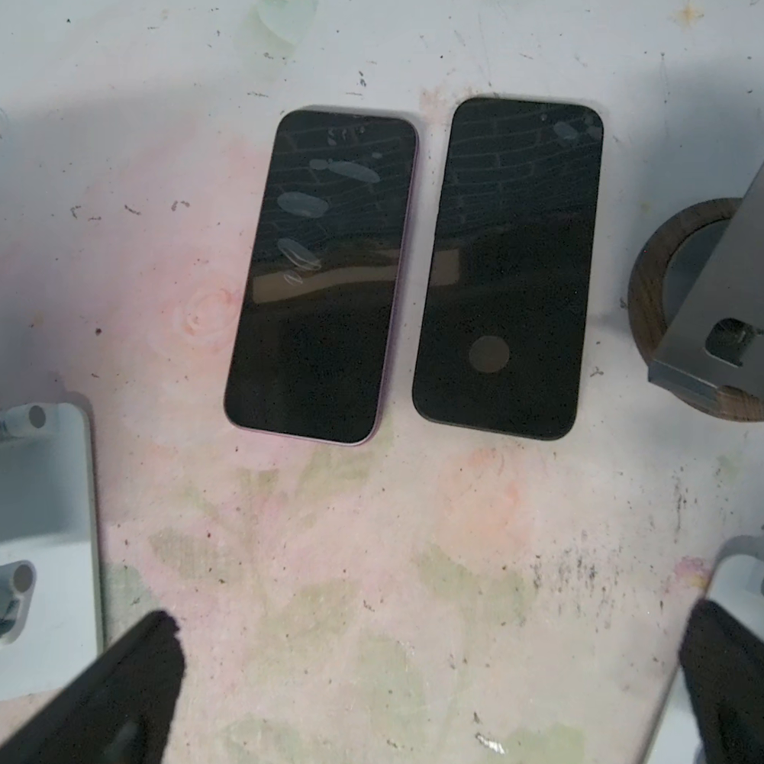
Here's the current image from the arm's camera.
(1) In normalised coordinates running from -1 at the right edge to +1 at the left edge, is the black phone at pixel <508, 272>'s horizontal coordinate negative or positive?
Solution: Negative
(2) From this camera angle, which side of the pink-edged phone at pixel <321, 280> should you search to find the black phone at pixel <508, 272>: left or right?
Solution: Right
